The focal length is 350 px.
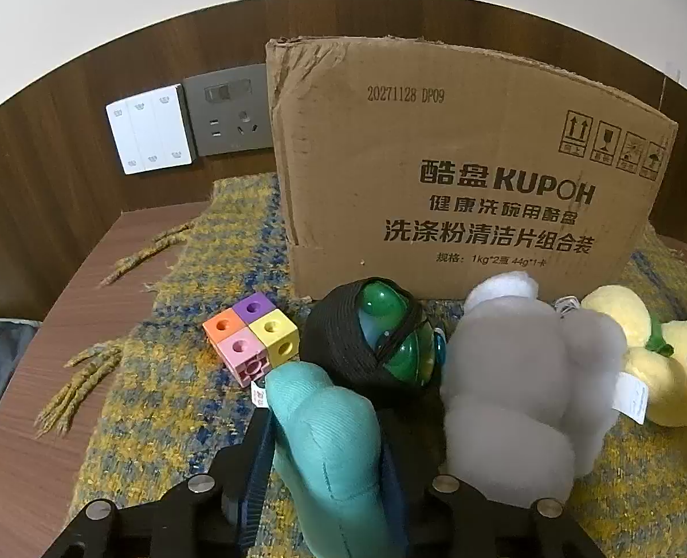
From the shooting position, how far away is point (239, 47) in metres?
0.260

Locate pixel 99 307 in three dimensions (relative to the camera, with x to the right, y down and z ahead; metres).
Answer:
(-0.204, 0.017, 0.245)

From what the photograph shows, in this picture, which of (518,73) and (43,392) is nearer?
(518,73)

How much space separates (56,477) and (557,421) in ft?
0.873

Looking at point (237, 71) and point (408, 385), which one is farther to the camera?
point (237, 71)

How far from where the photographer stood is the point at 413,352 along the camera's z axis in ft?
0.452

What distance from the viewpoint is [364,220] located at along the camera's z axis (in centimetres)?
18.0

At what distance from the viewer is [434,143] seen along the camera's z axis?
151 millimetres

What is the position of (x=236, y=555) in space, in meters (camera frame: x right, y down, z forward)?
(-0.023, 0.059, 0.057)

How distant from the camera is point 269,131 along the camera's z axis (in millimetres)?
312

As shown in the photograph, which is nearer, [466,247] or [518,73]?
[518,73]

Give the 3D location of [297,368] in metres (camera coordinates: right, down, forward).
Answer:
(-0.016, 0.031, 0.119)

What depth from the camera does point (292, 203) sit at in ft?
0.572

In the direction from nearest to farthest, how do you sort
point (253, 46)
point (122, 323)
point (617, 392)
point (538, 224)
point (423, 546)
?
point (423, 546), point (617, 392), point (538, 224), point (122, 323), point (253, 46)

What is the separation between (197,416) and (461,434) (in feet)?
0.431

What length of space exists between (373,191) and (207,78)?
22.6cm

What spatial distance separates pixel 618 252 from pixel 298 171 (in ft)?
0.684

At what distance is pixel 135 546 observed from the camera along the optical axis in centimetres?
5.3

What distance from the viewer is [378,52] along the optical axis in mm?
124

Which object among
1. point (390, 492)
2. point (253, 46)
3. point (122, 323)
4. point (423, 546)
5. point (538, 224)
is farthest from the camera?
point (253, 46)

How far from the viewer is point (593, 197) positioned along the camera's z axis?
16.1 cm

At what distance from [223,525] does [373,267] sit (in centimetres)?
15.8

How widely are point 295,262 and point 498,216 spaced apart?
11.6cm
